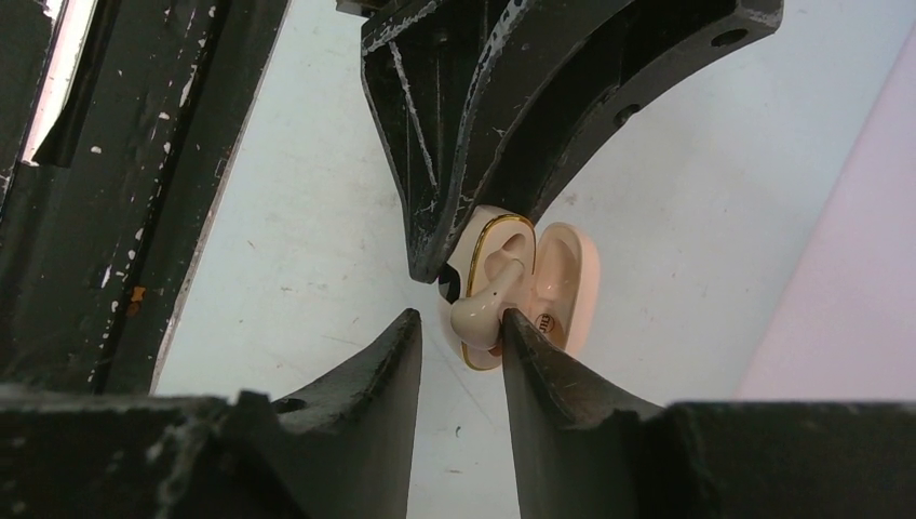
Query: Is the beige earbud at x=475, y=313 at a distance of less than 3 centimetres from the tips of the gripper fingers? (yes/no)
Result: Yes
